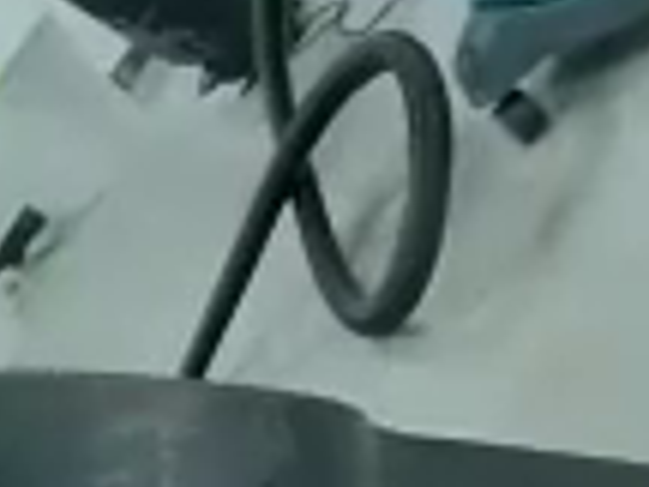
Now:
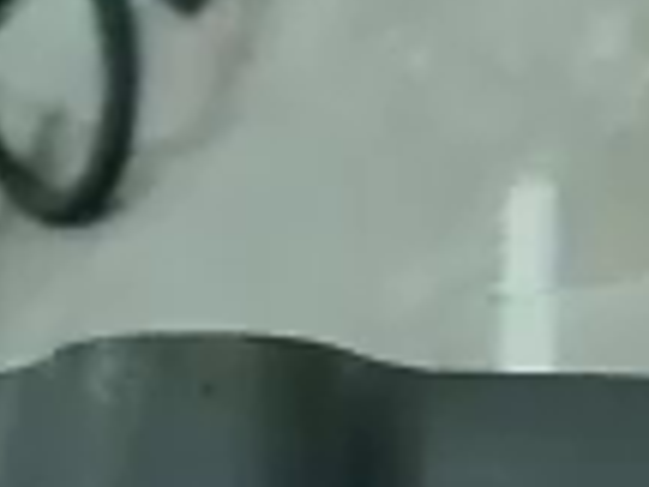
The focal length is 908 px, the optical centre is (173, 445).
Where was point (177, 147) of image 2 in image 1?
[492, 281]
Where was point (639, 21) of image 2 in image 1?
out of view
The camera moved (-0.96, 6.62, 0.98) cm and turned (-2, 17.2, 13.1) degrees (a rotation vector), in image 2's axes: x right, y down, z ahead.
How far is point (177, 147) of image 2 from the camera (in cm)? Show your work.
Match in image 1: (492, 281)
Lens distortion: too large to triangulate
Depth by eye ≈ 78.0 cm
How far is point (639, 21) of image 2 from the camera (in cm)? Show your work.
Match in image 1: out of view, so can't triangulate
Depth by eye ≈ 46.6 cm
